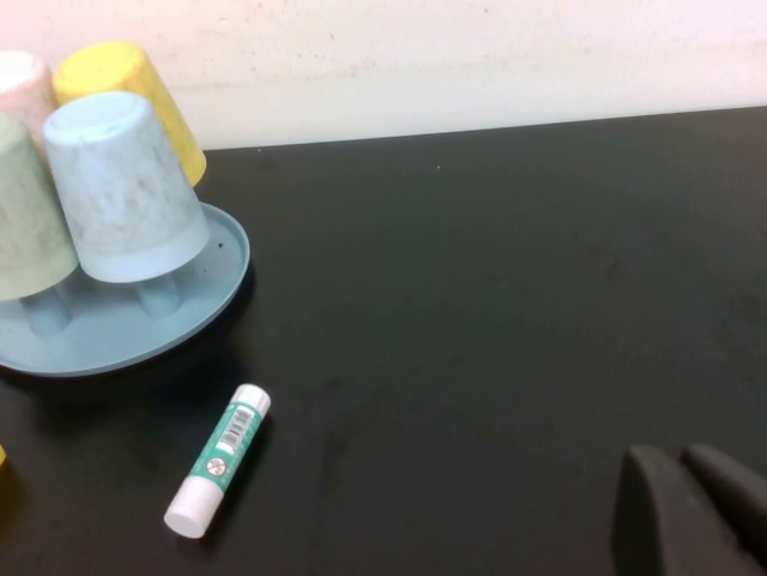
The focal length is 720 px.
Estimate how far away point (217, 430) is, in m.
0.337
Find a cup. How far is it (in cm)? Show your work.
Pixel: (128, 198)
Opposite edges: (94, 94), (155, 278)
Span in pixels = sqrt((155 - 94)**2 + (278 - 94)**2) = 194 px
True span ~ 9.1 cm
Distance from the camera = focal length * true span / span in pixels = 720 * 9.1 / 194 = 33.8 cm
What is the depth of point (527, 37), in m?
0.527
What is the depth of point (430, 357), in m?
0.386
